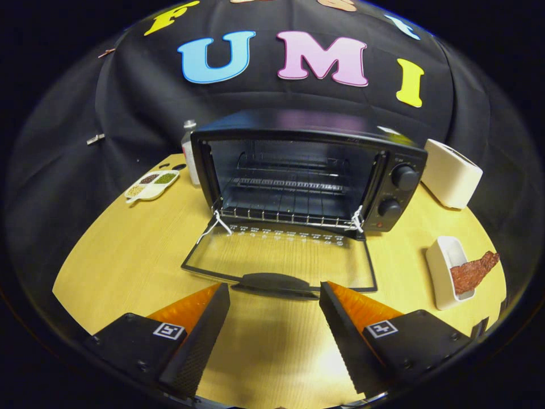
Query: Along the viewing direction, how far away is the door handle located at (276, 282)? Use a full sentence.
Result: In this image, the depth of the door handle located at (276, 282) is roughly 21.9 centimeters.
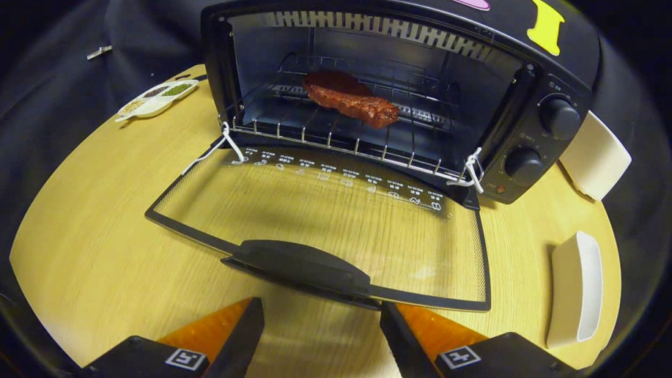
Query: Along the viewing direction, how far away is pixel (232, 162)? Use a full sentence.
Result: In this image, the depth of pixel (232, 162) is roughly 24.3 centimeters.
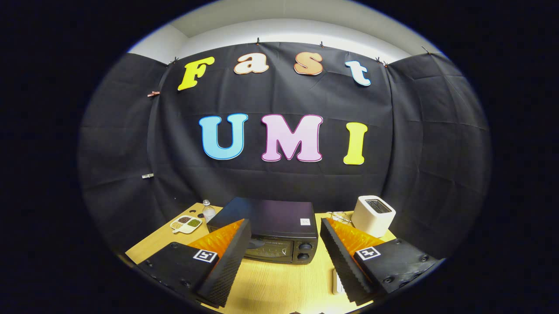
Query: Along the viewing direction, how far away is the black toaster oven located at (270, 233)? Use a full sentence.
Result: In this image, the depth of the black toaster oven located at (270, 233) is roughly 33.6 centimeters.
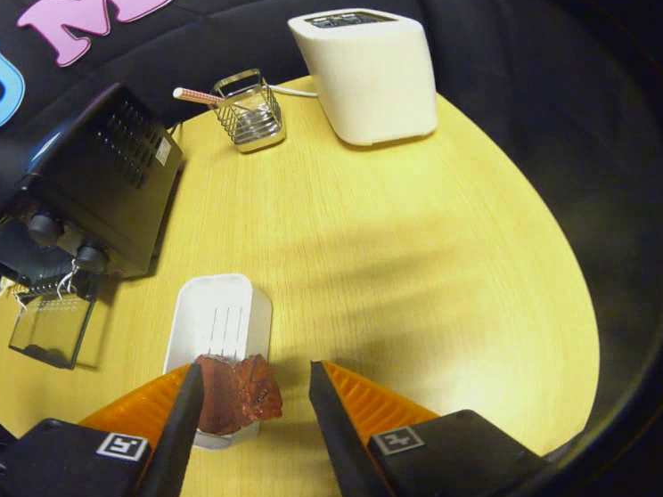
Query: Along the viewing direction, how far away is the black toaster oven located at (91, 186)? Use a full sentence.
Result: In this image, the depth of the black toaster oven located at (91, 186) is roughly 21.4 centimeters.
